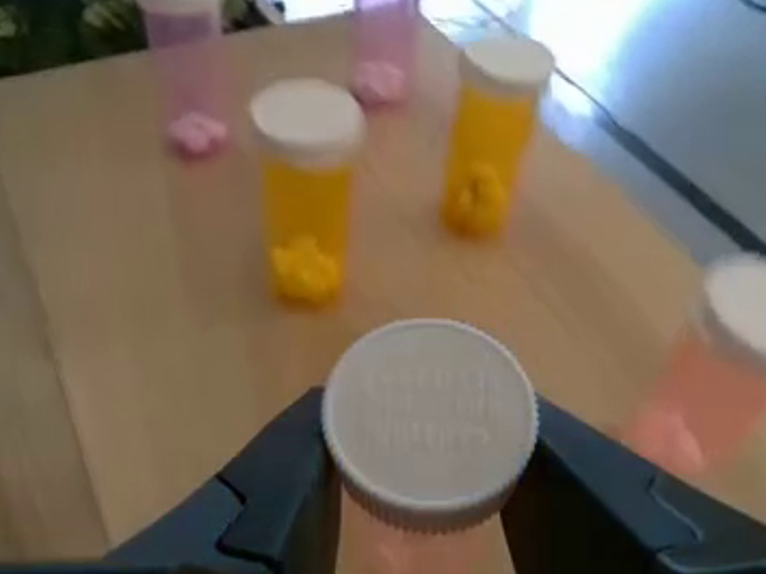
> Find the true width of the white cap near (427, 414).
Approx. 1.0 inches.
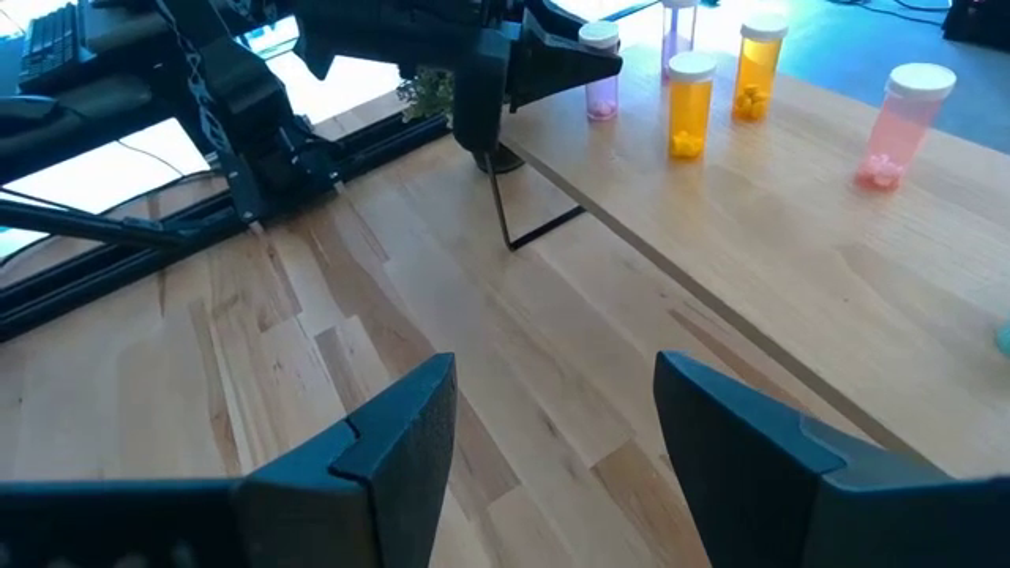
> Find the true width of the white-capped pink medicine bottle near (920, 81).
Approx. 1.0 inches.
